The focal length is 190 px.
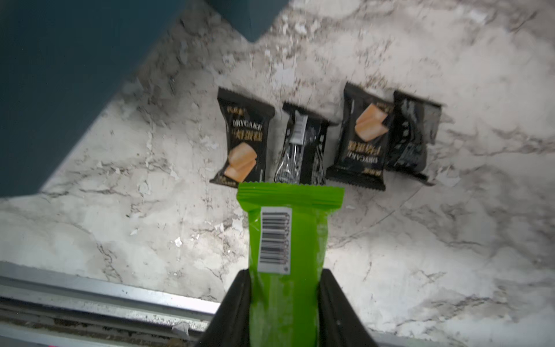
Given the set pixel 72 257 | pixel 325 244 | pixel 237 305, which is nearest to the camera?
pixel 237 305

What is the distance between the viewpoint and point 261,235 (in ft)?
0.28

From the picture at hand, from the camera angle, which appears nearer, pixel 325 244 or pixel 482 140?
pixel 325 244

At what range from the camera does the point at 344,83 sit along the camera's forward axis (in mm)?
193

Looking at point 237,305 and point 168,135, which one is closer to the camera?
point 237,305

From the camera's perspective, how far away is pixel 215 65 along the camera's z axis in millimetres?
189

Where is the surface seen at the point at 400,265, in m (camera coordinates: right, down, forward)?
(0.120, 0.086, 0.192)

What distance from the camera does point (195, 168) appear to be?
7.37 inches

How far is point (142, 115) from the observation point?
0.610ft

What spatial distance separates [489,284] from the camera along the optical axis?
7.67 inches

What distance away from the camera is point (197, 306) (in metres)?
0.20

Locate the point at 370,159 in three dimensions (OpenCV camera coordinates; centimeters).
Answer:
(8.2, -1.1, 17.4)

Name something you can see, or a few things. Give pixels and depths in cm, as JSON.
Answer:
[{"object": "metal rail", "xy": [90, 294], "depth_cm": 20.3}, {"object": "marble desk", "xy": [451, 241], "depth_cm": 19.4}]

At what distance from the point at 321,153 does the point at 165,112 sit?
154mm

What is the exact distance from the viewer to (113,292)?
0.654 feet

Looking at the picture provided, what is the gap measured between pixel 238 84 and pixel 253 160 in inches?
2.98

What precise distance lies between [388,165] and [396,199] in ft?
0.14

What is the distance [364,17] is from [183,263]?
11.30 inches
